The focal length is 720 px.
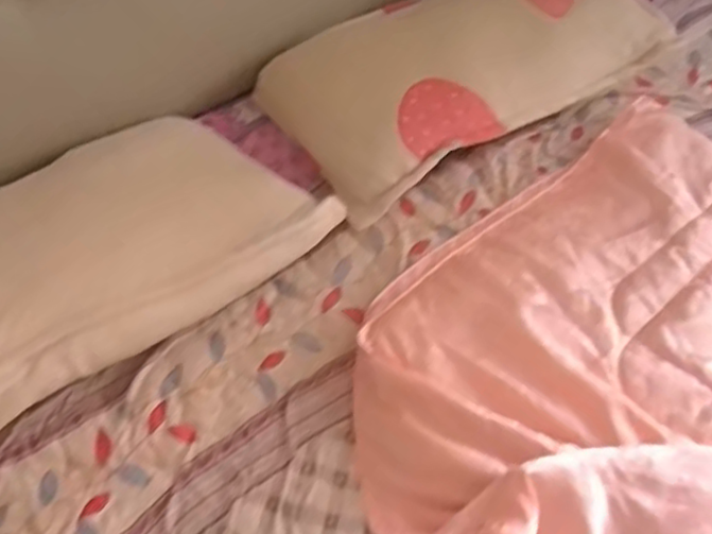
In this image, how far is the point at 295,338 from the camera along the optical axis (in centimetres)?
104.4

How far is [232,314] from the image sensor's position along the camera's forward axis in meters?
1.060

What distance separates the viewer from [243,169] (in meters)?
1.098

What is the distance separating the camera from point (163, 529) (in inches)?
35.21

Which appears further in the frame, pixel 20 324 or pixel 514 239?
pixel 514 239

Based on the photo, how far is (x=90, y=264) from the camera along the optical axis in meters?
0.950

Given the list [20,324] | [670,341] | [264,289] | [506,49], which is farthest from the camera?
[506,49]

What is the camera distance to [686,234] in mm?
1083

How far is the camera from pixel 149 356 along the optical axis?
1007mm

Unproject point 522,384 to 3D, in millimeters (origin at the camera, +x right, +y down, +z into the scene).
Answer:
(218, 154, 933)

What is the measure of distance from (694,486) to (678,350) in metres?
0.221

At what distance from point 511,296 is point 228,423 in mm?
428

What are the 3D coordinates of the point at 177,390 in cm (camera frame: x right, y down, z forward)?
(-24.0, 16.6, 98.8)

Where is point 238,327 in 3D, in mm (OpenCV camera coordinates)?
(-169, 87, 1047)

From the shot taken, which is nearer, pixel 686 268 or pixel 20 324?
pixel 20 324

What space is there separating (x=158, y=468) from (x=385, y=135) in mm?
580

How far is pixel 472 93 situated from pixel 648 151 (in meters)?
0.307

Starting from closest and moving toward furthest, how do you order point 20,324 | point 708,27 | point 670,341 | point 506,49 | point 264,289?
1. point 20,324
2. point 670,341
3. point 264,289
4. point 506,49
5. point 708,27

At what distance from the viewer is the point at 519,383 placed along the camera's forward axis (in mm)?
935

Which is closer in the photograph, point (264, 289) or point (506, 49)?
point (264, 289)

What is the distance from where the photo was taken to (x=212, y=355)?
102.4 centimetres

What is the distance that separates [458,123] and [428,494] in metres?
0.562

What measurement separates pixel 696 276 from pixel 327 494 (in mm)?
620
